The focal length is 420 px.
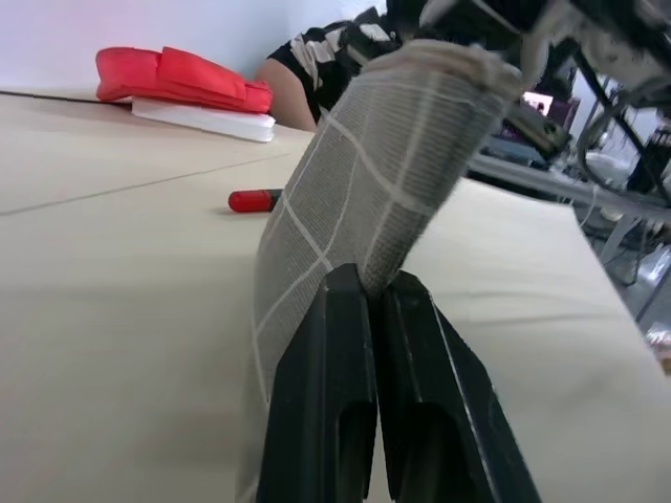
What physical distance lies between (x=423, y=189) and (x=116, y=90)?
0.595 metres

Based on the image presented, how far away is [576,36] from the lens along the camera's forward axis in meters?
0.224

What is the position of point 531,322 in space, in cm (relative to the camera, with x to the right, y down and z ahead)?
(13.3, 4.7, 27.4)

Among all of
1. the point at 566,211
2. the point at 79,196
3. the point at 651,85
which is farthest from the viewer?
the point at 566,211

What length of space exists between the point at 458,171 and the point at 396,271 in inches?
0.86

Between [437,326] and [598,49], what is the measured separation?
243mm

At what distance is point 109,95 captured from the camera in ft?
1.864

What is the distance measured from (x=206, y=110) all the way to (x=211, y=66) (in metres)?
0.061

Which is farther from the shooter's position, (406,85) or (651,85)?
(651,85)

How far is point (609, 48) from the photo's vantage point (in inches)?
8.85

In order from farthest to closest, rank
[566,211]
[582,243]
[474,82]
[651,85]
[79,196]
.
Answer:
[566,211], [582,243], [79,196], [651,85], [474,82]

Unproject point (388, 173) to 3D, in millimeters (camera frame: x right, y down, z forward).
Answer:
(11, -15, 80)

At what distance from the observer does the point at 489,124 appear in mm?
71

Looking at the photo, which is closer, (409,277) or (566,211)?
(409,277)

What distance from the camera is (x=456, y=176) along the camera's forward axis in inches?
2.91

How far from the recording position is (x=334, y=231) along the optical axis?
0.112 meters

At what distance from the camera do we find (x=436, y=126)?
0.073m

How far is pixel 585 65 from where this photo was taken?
257 mm

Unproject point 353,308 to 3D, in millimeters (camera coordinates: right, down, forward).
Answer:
(4, 10, 71)

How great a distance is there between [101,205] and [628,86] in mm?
350

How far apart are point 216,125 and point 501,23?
47.8 cm

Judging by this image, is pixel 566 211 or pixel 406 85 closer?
pixel 406 85

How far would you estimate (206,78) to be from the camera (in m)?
0.574
